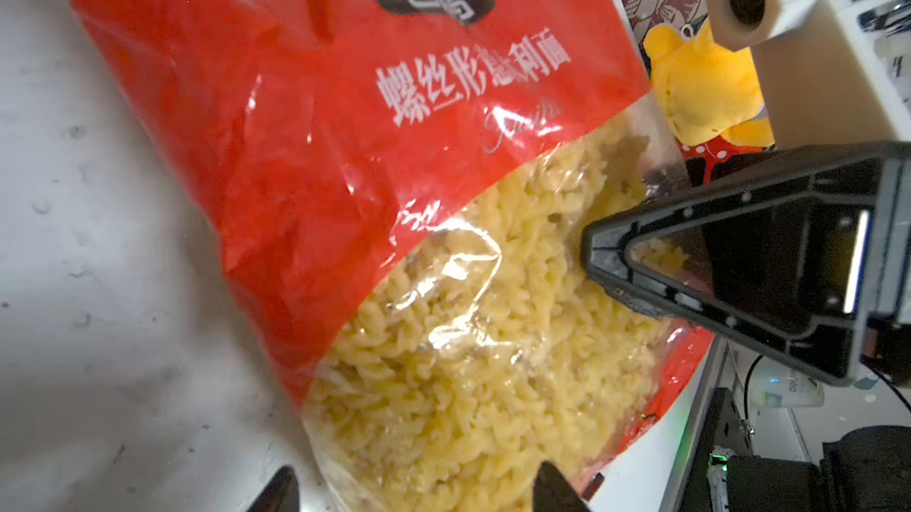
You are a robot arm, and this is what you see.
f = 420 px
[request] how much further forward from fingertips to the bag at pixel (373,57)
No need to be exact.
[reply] 4 cm in the pointing direction.
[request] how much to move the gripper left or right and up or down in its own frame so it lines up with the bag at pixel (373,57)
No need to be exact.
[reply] Move the gripper 1 cm left and 8 cm up.
